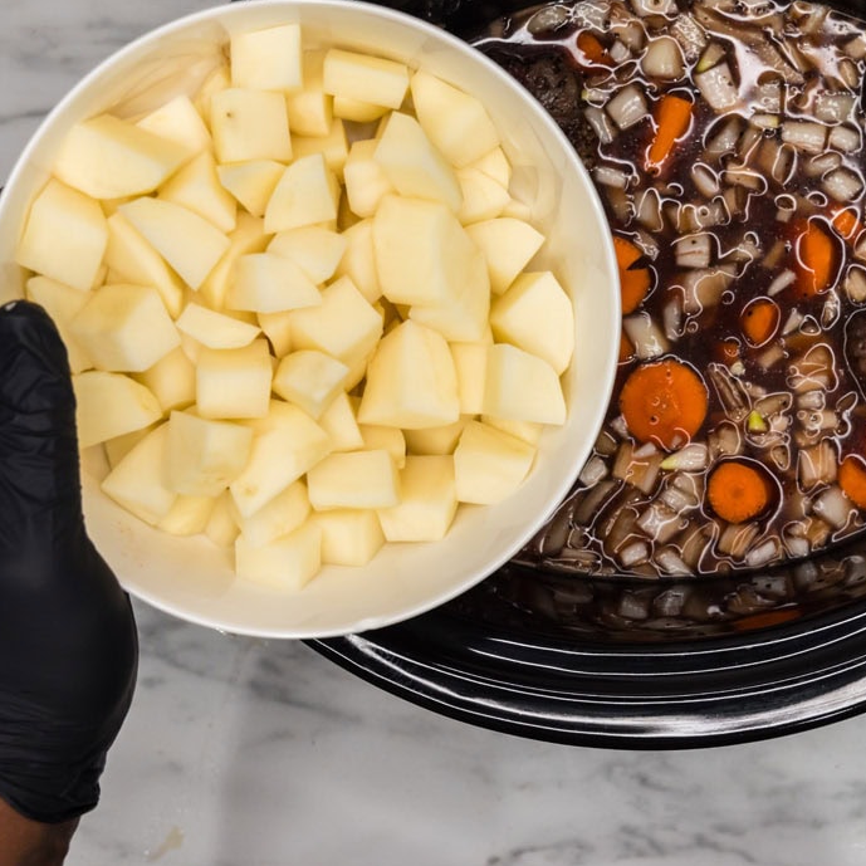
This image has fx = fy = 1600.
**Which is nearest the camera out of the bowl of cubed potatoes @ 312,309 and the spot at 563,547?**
the bowl of cubed potatoes @ 312,309

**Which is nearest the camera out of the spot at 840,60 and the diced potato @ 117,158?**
the diced potato @ 117,158

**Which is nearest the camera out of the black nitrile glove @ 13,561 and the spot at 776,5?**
the black nitrile glove @ 13,561

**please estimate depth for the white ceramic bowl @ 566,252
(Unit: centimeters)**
about 49.3 cm

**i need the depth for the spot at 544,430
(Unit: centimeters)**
about 49.1 cm

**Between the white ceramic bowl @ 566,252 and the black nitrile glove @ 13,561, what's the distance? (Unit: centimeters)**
about 18.5 cm

